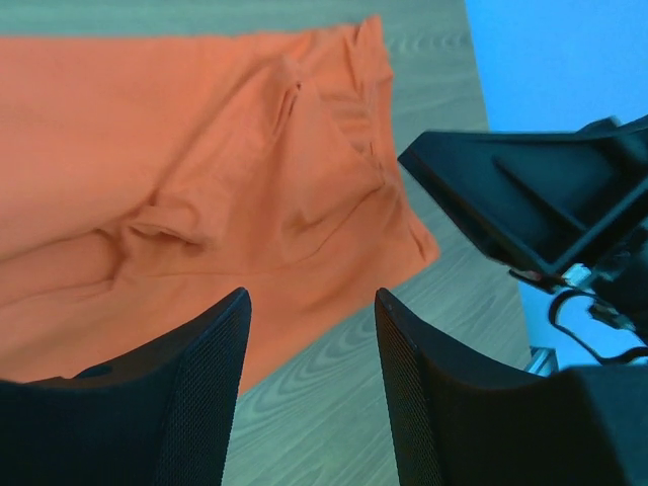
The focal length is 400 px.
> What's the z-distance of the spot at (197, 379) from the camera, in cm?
Its depth is about 9 cm.
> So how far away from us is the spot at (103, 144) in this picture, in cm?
20 cm.
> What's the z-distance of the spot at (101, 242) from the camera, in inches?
Roughly 8 in from the viewpoint.
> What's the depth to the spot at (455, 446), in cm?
Its depth is about 6 cm.
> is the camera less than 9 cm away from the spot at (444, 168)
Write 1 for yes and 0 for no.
0
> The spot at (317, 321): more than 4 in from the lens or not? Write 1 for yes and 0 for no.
1
